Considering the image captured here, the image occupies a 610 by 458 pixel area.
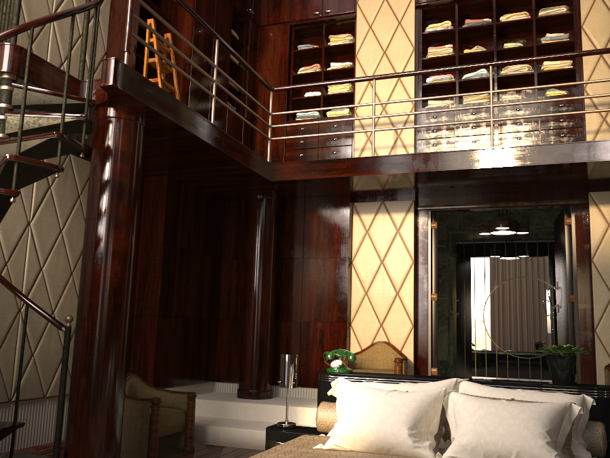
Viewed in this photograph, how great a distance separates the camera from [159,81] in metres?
4.74

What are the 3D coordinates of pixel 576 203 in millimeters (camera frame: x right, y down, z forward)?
(2388, -221, 5269)

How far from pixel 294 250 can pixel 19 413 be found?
9.15 feet

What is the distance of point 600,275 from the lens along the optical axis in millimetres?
4989

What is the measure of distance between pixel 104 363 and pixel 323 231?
9.26ft

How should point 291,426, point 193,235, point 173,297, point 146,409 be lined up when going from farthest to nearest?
point 193,235 > point 173,297 > point 146,409 > point 291,426

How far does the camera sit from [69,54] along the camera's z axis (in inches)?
124

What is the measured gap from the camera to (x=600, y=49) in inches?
181

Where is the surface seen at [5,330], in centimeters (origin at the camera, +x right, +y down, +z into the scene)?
(-193, 66, 390)

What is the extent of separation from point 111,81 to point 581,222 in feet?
13.2

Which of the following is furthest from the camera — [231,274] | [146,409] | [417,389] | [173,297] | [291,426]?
[231,274]

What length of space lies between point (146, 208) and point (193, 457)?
2180mm

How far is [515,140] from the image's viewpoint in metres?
5.48

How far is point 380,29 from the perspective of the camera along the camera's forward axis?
606 centimetres

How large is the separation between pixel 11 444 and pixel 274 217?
3.00 meters

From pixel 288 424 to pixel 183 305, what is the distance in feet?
8.07

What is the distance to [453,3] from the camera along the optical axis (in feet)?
19.6

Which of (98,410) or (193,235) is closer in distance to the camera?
(98,410)

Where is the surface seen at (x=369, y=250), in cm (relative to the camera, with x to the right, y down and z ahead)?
(61, 21, 571)

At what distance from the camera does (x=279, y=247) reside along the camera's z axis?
5941 millimetres

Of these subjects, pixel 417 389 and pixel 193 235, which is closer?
pixel 417 389

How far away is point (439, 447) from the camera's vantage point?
2739mm

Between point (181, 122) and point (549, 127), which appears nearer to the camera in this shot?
point (181, 122)
